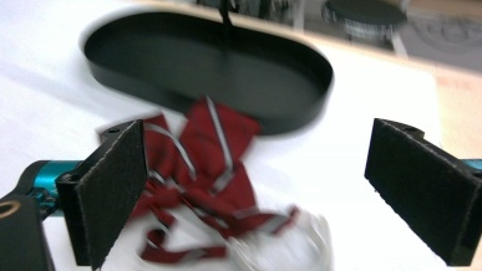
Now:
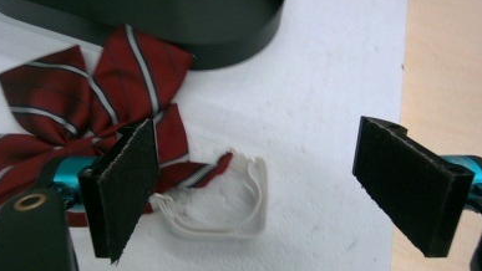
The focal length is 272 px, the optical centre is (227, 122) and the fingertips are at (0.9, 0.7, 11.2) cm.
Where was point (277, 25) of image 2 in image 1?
[325, 106]
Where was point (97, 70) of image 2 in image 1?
[182, 132]
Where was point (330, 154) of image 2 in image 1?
[380, 213]
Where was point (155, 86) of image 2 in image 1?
[229, 148]
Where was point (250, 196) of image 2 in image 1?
[315, 254]
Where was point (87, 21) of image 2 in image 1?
[170, 93]
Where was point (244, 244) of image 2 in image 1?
out of view
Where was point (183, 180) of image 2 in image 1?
[255, 227]
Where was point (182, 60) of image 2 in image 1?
[252, 128]
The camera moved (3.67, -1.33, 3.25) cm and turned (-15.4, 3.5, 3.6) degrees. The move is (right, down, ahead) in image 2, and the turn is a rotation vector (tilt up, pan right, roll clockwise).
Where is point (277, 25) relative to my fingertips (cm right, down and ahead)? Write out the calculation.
Match in image 1: (325, 106)
Lens distortion: small
Corrected for the turn = (325, 106) rotated by (15.4, -3.5, -3.6) degrees = (308, 25)
Parallax in x = 308 − 277 = 31 px
Pixels from centre = 308 − 227 = 81 px
Depth = (focal length × move right − pixels from centre × move ahead) / parallax = (272 × 3.67 − 81 × 3.25) / 31 = (998.24 − 263.25) / 31 = 734.99 / 31 = 23.7 cm
Right of the camera = (x − centre x) × depth / focal length = (277 − 227) × 23.7 / 272 = 4.4 cm
Down from the camera = (y − centre y) × depth / focal length = (25 − 122) × 23.7 / 272 = -8.5 cm
Offset = (right, down, depth) − fingertips = (4.4, -8.5, 23.7) − (0.9, 0.7, 11.2) = (3.5, -9.2, 12.5) cm
Is that point where the fingertips would close? no
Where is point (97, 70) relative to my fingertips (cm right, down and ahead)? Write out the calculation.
Match in image 1: (182, 132)
Lens distortion: small
Corrected for the turn = (182, 132) rotated by (15.4, -3.5, -3.6) degrees = (162, 61)
Parallax in x = 162 − 97 = 65 px
Pixels from centre = 162 − 227 = -65 px
Depth = (focal length × move right − pixels from centre × move ahead) / parallax = (272 × 3.67 − (-65) × 3.25) / 65 = (998.24 − (-211.25)) / 65 = 1209.49 / 65 = 18.6 cm
Right of the camera = (x − centre x) × depth / focal length = (97 − 227) × 18.6 / 272 = -8.9 cm
Down from the camera = (y − centre y) × depth / focal length = (70 − 122) × 18.6 / 272 = -3.6 cm
Offset = (right, down, depth) − fingertips = (-8.9, -3.6, 18.6) − (0.9, 0.7, 11.2) = (-9.8, -4.3, 7.4) cm
Is that point where the fingertips would close? no
